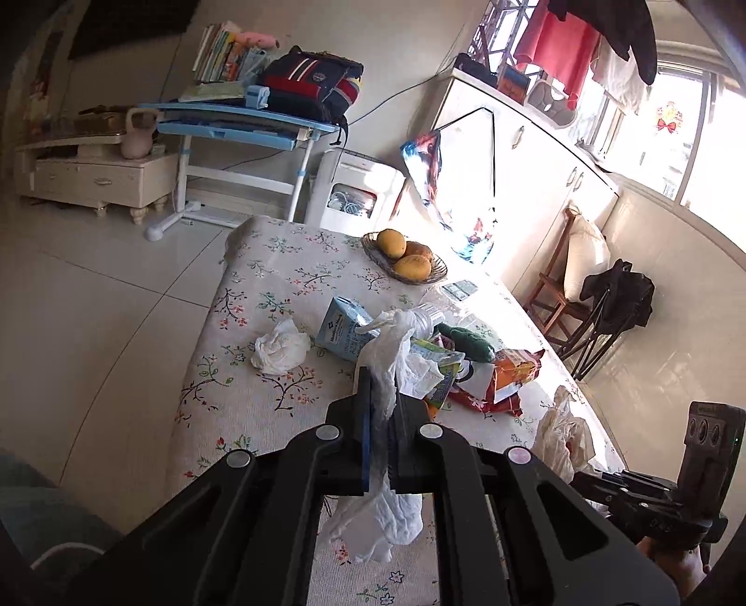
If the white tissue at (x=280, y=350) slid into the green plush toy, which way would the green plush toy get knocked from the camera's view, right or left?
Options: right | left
right
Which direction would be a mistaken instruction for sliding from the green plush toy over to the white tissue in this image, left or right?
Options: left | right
right
